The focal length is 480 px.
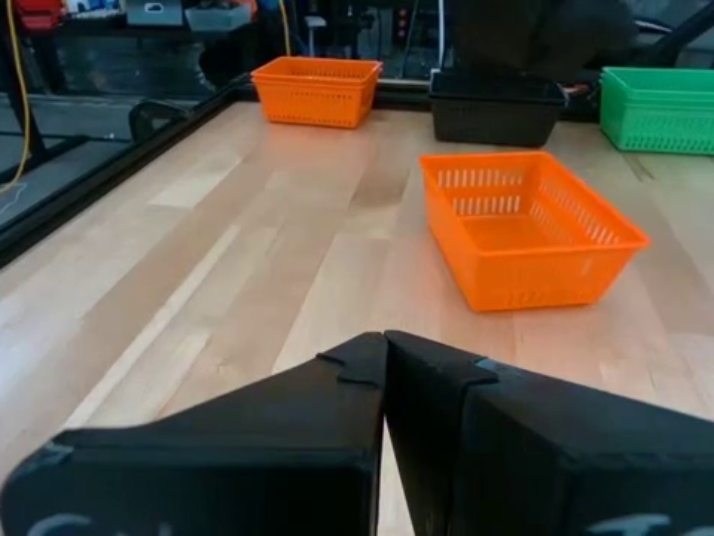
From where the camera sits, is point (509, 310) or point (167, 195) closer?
point (509, 310)

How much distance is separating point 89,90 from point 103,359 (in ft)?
12.43

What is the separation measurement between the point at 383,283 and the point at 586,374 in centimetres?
14.7

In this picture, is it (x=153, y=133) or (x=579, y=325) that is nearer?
(x=579, y=325)

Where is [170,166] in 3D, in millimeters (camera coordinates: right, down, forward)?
(-215, -117, 547)

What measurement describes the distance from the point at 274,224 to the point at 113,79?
137.11 inches

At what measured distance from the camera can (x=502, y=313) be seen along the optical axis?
33.2 cm

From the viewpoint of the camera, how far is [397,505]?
214mm

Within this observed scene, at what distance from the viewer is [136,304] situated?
0.33 m

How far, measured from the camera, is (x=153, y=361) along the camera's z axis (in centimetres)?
29.0

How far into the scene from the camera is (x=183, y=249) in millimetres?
395

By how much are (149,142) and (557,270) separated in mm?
479

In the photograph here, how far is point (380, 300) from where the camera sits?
34.3cm

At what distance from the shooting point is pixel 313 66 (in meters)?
0.75

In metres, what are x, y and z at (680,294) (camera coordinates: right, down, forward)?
(0.235, 0.019, 0.355)

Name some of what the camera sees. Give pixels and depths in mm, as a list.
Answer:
- black basket (497, 109): 565 mm
- green basket (686, 109): 553 mm

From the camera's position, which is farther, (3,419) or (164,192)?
(164,192)

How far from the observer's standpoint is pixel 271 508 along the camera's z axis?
0.115ft
